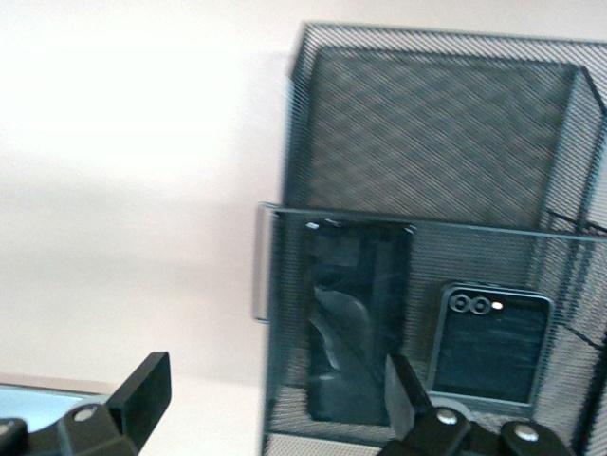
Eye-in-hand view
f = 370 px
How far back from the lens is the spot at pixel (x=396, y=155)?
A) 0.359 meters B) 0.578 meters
A
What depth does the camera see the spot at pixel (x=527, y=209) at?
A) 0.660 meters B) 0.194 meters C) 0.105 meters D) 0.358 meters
D
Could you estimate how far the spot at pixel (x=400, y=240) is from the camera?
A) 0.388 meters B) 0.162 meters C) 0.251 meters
C
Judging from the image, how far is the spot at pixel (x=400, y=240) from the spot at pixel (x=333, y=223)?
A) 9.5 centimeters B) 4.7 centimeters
B
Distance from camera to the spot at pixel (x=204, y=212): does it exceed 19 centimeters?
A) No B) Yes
B
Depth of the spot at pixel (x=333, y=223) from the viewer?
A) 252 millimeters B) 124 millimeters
A
